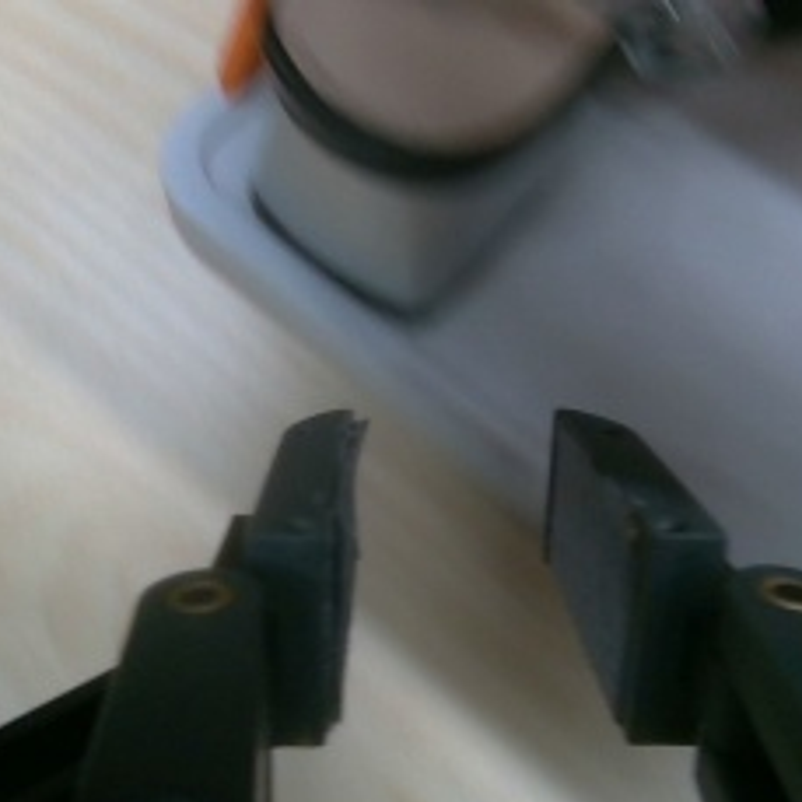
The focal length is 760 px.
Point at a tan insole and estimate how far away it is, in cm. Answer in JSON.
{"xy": [450, 75], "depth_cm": 12.4}
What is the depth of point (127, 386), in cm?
16.5
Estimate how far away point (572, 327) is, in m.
0.167
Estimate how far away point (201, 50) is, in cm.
19.7
